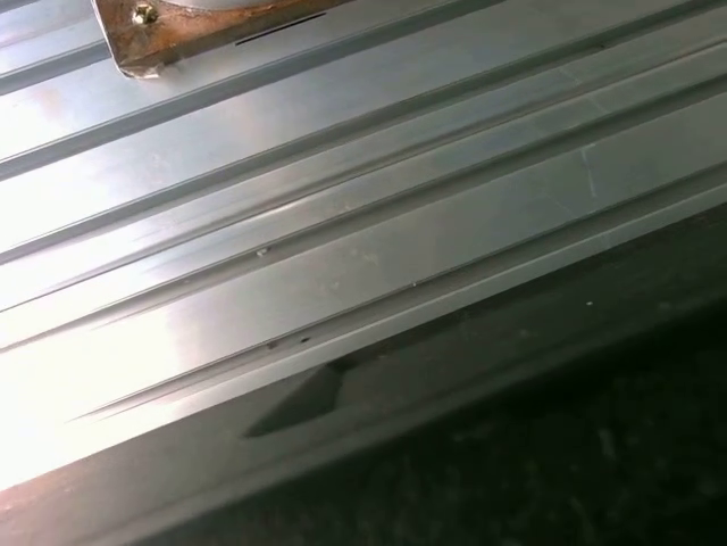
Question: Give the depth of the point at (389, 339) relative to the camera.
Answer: 19.7 cm.

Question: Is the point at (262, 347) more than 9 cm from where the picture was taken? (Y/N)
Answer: Y.

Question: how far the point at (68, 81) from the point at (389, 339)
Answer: 18.9 cm.

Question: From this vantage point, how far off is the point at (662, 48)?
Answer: 21.4 cm.

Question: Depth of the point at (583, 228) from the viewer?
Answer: 20.6 cm.

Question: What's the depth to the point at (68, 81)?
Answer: 20.7 cm.

